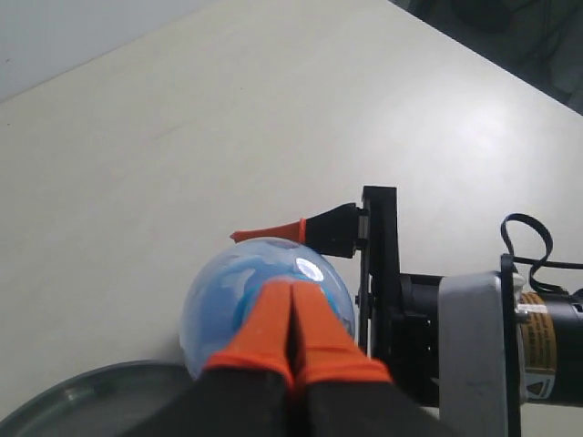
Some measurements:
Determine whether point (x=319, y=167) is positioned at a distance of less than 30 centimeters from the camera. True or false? False.
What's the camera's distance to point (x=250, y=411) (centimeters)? 6.4 centimeters.
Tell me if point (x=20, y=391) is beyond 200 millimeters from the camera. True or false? True.
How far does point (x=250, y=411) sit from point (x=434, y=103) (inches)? 23.3 inches.
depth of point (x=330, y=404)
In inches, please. 2.6 inches.
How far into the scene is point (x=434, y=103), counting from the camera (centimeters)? 59.8 centimeters.
